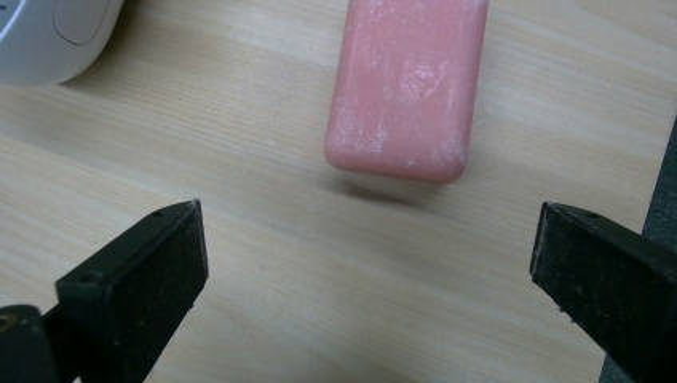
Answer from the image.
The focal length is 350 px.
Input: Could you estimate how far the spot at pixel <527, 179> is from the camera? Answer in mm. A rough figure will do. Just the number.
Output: 147
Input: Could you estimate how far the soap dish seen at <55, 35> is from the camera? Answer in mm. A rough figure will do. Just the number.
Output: 125
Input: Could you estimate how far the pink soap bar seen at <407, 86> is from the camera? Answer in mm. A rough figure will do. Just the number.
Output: 124
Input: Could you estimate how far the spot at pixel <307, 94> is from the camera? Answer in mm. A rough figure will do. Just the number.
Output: 160
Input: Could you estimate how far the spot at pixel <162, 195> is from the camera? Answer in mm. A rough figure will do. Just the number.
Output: 163
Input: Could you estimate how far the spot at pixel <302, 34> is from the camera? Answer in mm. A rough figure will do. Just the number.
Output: 162
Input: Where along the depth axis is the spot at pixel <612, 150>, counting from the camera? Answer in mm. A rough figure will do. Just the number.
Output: 144
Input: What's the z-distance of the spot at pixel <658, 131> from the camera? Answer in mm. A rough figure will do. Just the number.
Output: 143
